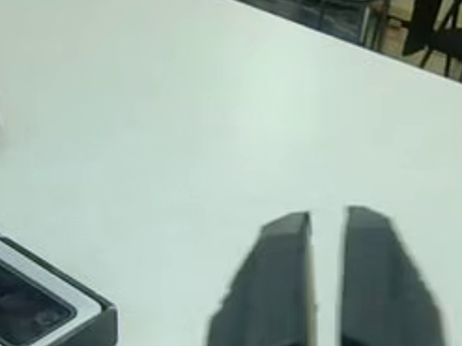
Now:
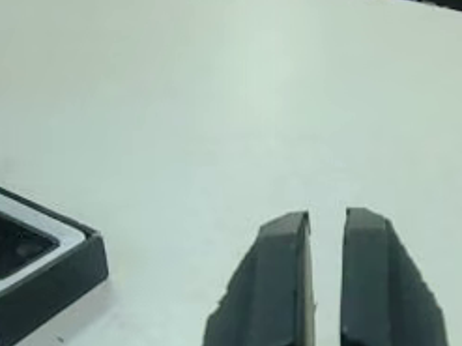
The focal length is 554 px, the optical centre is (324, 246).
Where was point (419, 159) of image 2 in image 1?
[416, 243]
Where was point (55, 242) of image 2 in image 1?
[72, 311]
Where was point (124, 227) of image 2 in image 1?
[134, 291]
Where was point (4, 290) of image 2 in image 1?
out of view
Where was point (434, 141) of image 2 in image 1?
[432, 224]
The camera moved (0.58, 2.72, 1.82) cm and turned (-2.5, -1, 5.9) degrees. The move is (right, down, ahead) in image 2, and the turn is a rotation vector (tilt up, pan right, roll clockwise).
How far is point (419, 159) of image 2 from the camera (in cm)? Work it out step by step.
In image 1: (416, 243)
Lens distortion: small
With the camera's turn undone = (416, 243) rotated by (2.5, 1, -5.9) degrees = (424, 209)
Disparity in y = 209 - 159 = 50 px
Pixels from centre = 209 - 246 = -37 px
Depth = (focal length × move down - pixels from centre × move ahead) / disparity = (554 × 2.72 - (-37) × 1.82) / 50 = (1506.88 - (-67.34)) / 50 = 1574.22 / 50 = 31.5 cm
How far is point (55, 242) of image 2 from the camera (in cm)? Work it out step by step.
In image 1: (72, 311)
Lens distortion: small
With the camera's turn undone = (72, 311) rotated by (2.5, 1, -5.9) degrees = (91, 311)
Disparity in y = 311 - 242 = 69 px
Pixels from centre = 311 - 246 = 65 px
Depth = (focal length × move down - pixels from centre × move ahead) / disparity = (554 × 2.72 - 65 × 1.82) / 69 = (1506.88 - 118.3) / 69 = 1388.58 / 69 = 20.1 cm
